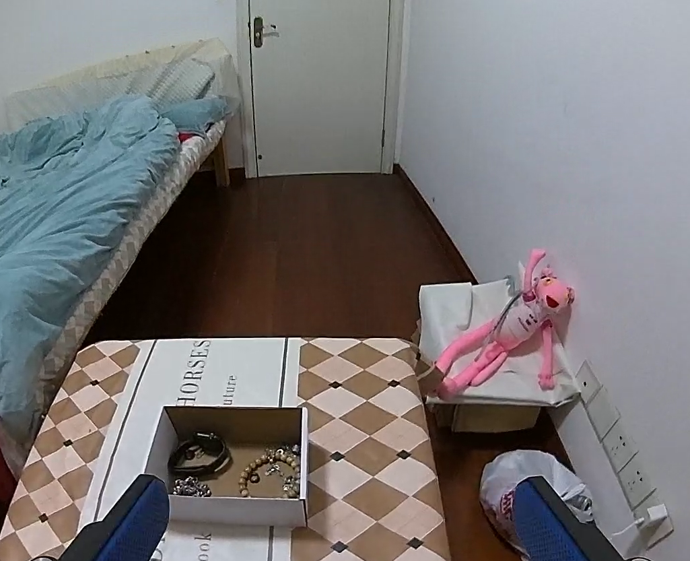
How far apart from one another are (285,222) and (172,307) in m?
0.770

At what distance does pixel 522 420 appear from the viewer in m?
0.915

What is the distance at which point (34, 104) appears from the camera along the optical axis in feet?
6.121

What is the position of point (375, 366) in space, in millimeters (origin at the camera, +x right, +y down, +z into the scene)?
(45, 127, 604)

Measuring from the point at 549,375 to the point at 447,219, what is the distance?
102.1 cm

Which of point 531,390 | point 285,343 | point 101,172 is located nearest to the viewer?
point 285,343

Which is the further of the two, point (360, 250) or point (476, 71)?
point (360, 250)

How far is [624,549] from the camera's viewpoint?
56.9 centimetres

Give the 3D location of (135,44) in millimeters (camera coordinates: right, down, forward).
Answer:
(-1175, -1445, 1915)

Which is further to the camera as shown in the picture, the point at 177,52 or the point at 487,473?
the point at 177,52

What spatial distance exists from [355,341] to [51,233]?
0.693 meters

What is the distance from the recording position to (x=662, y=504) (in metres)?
0.497

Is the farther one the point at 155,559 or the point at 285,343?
the point at 285,343

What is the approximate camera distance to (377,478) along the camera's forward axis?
447 mm

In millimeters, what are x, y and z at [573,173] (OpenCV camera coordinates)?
(525, -272, 844)

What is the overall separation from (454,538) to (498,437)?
311 mm

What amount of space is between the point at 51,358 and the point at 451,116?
5.292ft

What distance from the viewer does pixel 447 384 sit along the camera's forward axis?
0.855 meters

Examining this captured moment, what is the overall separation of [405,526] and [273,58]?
7.853 feet

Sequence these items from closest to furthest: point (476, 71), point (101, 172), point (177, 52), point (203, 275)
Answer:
point (101, 172), point (476, 71), point (203, 275), point (177, 52)

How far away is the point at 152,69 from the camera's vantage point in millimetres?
1955

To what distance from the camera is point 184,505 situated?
1.175 ft

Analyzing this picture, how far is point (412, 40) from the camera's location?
1.997 meters
